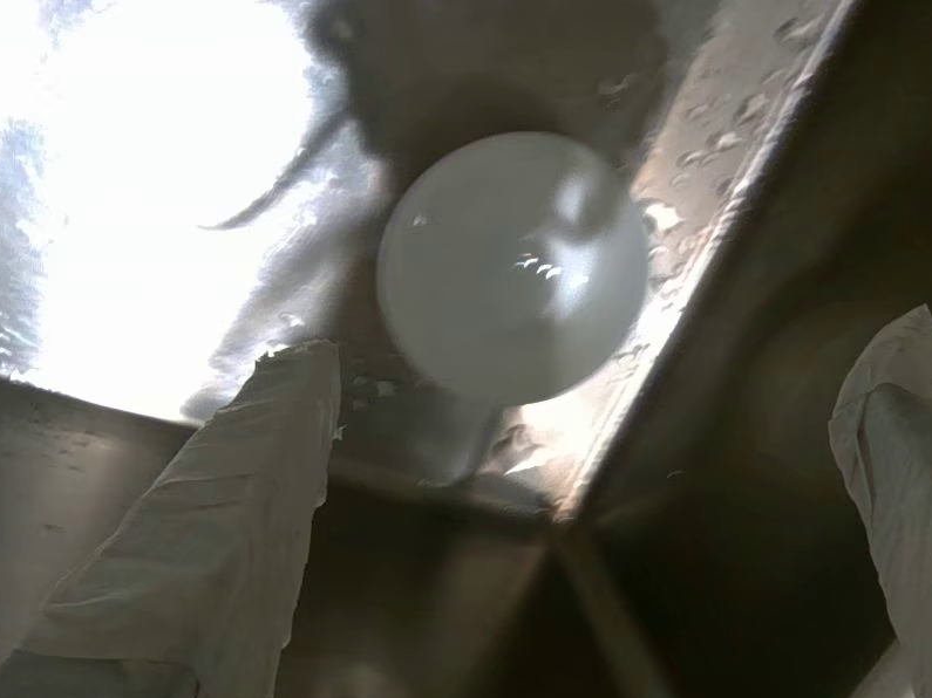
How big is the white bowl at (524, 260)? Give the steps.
Real size ≈ 13.4 cm
Edges: (397, 346), (626, 193)
Size in pixels = √((626 - 397)² + (346 - 193)²) = 275 px
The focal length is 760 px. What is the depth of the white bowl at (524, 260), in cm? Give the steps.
Distance from the camera = focal length × real size / size in pixels = 760 × 13.4 / 275 = 37.0 cm
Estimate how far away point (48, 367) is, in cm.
34.0
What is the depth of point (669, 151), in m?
0.360
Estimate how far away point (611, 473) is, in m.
0.429
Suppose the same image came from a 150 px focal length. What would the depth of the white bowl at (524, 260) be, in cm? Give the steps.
Distance from the camera = focal length × real size / size in pixels = 150 × 13.4 / 275 = 7.3 cm
